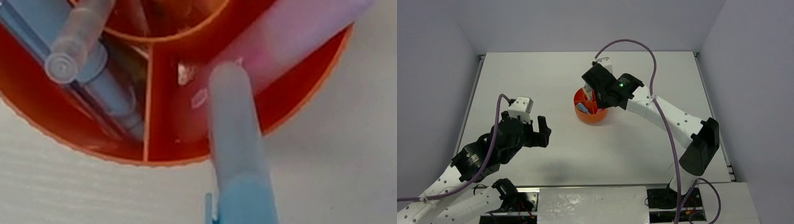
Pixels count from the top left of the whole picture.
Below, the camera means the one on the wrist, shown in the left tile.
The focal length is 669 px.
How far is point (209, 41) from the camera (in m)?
0.238
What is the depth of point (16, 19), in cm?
23.6
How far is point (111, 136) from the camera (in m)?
0.262
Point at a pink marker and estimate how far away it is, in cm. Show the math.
Pixel: (285, 27)
Opposite edges: (252, 25), (290, 69)
Span in the image = sqrt((290 - 252)^2 + (69 - 25)^2) = 58 px
Actual span ≈ 2.1 cm
Distance = focal length * actual span / span in the image = 669 * 2.1 / 58 = 24.2 cm
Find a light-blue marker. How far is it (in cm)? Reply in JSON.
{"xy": [241, 214], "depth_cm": 15.7}
